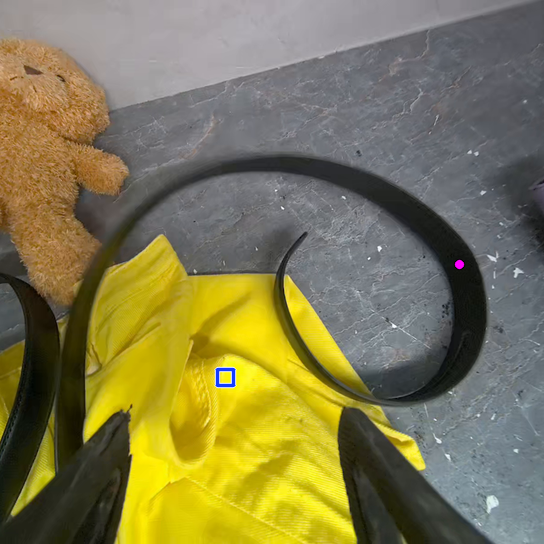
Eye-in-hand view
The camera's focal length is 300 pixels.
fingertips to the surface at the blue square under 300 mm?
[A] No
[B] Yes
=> [B]
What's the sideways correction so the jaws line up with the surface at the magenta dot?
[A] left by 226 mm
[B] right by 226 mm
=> [B]
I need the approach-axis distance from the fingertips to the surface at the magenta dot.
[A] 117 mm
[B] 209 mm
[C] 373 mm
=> [B]
